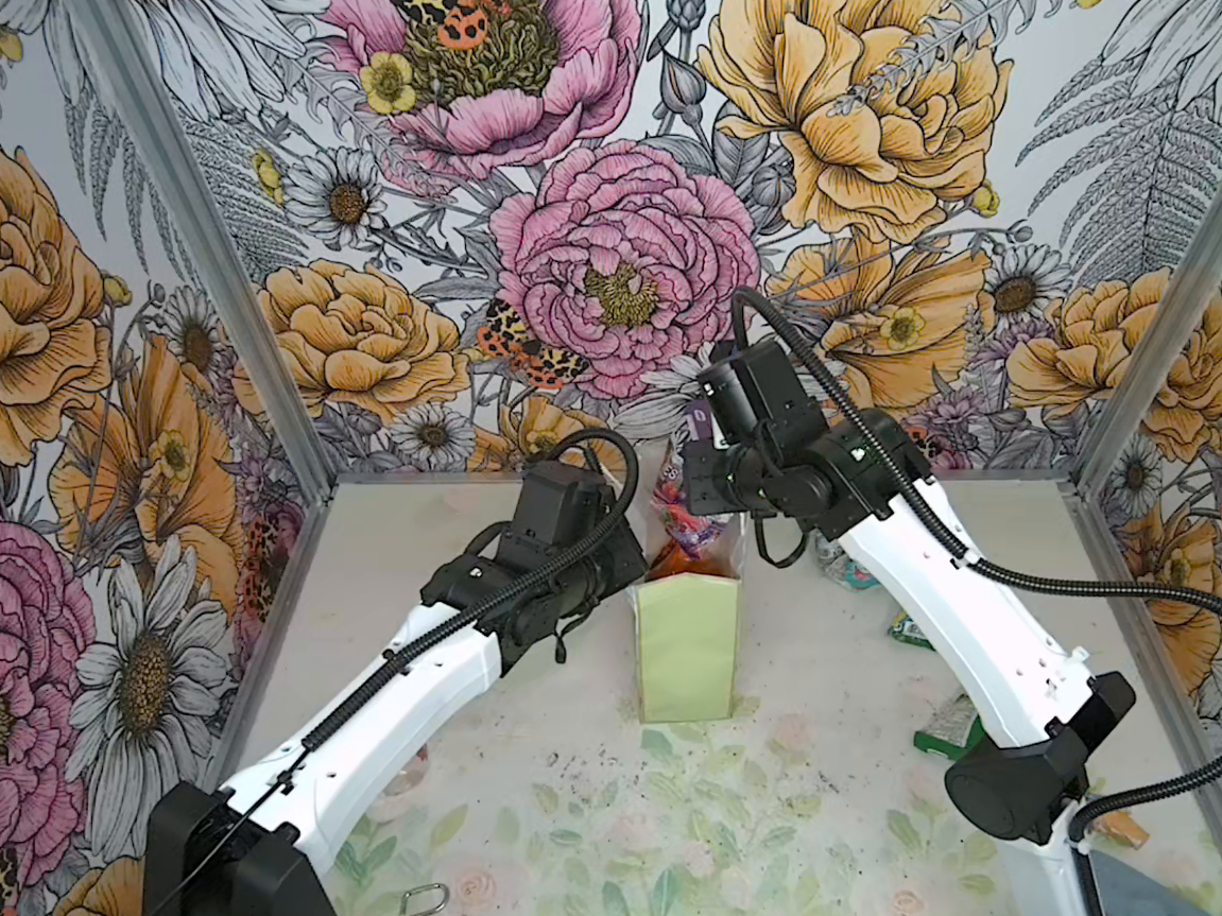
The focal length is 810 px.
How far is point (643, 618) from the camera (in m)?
0.797
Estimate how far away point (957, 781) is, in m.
0.578
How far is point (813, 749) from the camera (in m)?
0.954
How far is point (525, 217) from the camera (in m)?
0.959
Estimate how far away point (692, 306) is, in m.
1.052
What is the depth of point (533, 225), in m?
0.968
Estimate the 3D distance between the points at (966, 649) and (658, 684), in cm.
43.1
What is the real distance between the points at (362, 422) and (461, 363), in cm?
20.2
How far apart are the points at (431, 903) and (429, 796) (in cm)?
12.1
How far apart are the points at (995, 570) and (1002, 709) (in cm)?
9.2
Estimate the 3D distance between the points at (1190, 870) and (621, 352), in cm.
90.6
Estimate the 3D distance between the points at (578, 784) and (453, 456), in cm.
57.8
